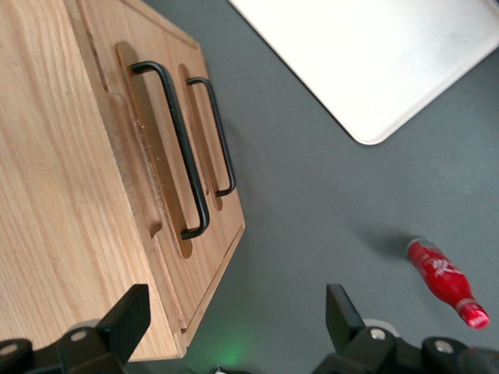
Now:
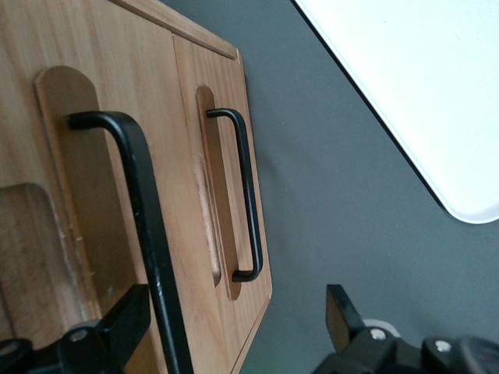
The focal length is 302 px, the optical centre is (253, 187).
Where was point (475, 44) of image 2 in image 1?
[353, 27]
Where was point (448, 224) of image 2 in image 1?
[358, 149]
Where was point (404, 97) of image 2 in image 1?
[316, 65]
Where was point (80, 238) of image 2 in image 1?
[143, 126]
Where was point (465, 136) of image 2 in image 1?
[358, 88]
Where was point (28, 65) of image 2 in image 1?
[113, 40]
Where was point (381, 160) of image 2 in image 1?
[308, 111]
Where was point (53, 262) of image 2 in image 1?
[134, 135]
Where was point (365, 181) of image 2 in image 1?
[300, 128]
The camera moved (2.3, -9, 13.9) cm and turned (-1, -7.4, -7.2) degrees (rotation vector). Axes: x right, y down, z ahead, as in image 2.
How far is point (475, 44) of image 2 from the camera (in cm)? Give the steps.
Match in image 1: (353, 27)
Lens distortion: small
Without the rotation = (353, 27) rotated by (1, 7.4, 7.2) degrees = (421, 28)
Parallax in x = 421 - 475 = -54 px
Pixels from centre = 421 - 253 = 168 px
Depth = (focal length * move right - pixels from centre * move ahead) / parallax = (302 * 2.3 - 168 * 13.9) / (-54) = (694.6 - 2335.2) / (-54) = -1640.6 / (-54) = 30.4 cm
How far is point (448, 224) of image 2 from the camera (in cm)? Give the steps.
Match in image 1: (358, 149)
Lens distortion: small
Without the rotation = (358, 149) rotated by (1, 7.4, 7.2) degrees = (409, 158)
Parallax in y = 158 - 224 = -66 px
Pixels from centre = 158 - 187 = -29 px
Depth = (focal length * move down - pixels from centre * move ahead) / parallax = (302 * (-9) - (-29) * 13.9) / (-66) = (-2718 - (-403.1)) / (-66) = -2314.9 / (-66) = 35.1 cm
